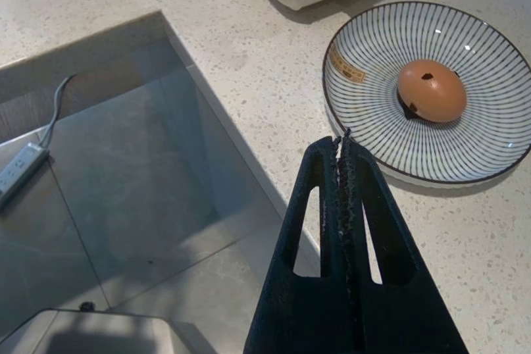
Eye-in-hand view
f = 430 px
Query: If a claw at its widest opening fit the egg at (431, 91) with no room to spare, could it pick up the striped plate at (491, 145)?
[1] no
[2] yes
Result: 1
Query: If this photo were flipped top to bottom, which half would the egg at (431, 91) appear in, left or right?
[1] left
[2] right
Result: 2
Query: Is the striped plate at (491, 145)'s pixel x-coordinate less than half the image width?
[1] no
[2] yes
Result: 1
